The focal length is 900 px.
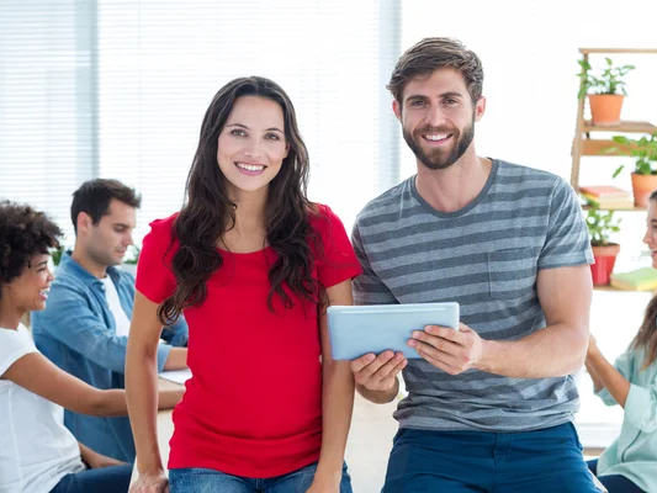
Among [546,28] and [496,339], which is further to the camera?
[546,28]

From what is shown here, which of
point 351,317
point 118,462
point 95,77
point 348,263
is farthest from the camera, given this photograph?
point 95,77

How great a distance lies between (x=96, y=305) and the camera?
284 cm

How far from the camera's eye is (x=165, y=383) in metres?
2.62

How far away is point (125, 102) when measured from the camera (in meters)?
3.95

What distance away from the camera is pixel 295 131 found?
6.26 ft

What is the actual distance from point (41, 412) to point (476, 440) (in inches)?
44.6

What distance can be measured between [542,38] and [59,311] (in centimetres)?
244

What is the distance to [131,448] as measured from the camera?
2.84 meters

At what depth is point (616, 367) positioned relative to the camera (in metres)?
2.74

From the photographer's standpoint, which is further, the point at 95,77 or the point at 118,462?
the point at 95,77

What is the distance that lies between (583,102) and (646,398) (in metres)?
1.80

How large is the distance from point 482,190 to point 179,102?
2.25 metres

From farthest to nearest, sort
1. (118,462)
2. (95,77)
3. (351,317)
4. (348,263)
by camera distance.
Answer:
(95,77)
(118,462)
(348,263)
(351,317)

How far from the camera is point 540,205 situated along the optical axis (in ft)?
6.45

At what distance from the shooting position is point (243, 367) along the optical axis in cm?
180

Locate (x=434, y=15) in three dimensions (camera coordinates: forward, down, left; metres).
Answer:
(3.96, -1.02, -0.47)

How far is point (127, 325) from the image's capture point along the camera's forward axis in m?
3.01

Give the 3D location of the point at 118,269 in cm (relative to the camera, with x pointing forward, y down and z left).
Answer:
(315, 8, 74)

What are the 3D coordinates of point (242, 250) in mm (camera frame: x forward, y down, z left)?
(1881, 9, 181)

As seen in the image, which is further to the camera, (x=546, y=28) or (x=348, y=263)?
(x=546, y=28)

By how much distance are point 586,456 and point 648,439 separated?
164cm

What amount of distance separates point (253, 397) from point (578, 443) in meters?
0.74
